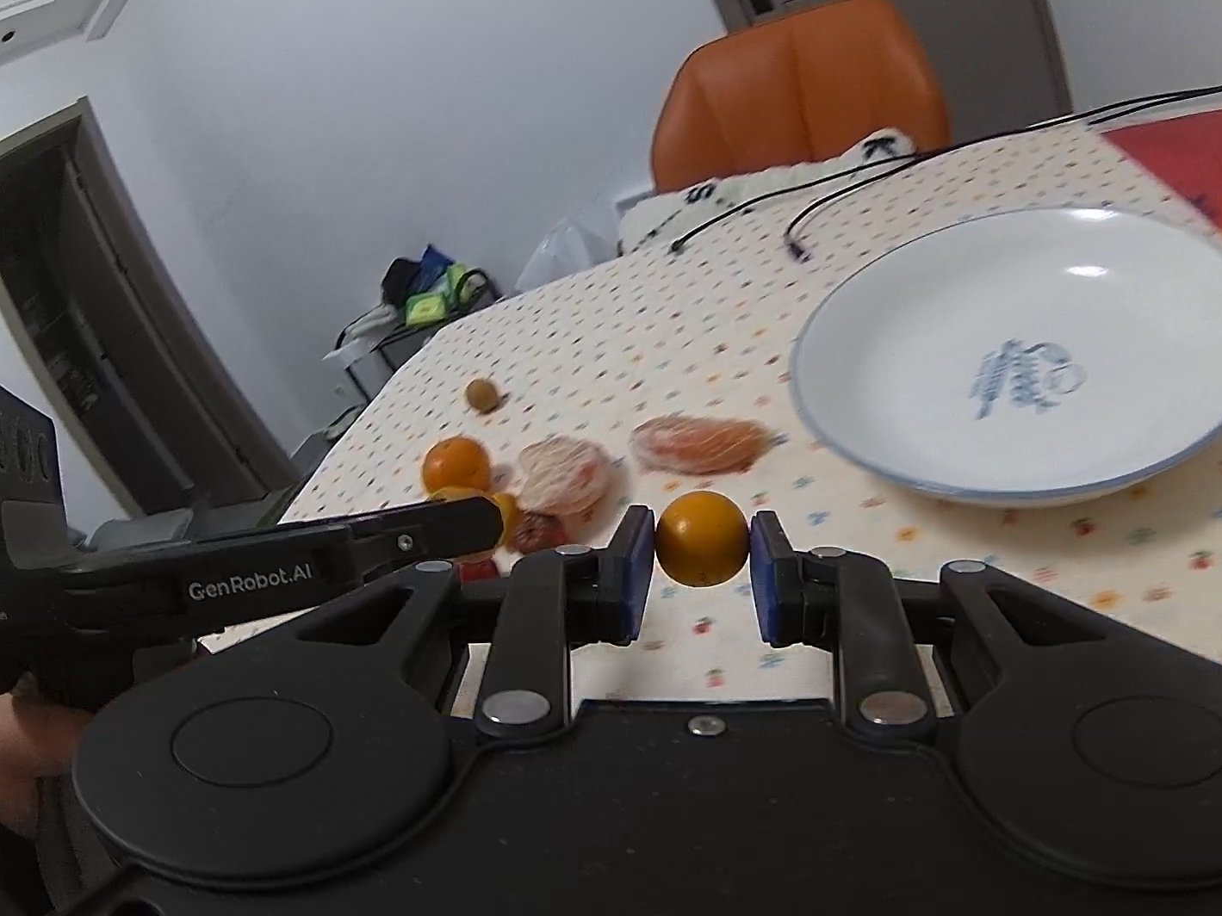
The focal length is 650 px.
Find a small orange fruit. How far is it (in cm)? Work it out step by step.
Location: (699, 536)
Endpoints: (701, 491), (701, 585)
Size in the image = 585 − 491 = 94 px
True size ≈ 2.0 cm
Depth = focal length × true size ÷ size in the image = 650 × 2.0 ÷ 94 = 13.8 cm
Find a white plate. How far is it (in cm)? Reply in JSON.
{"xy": [1034, 357], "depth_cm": 26.6}
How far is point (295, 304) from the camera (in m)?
2.224
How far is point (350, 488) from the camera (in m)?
0.445
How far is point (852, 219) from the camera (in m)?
0.495
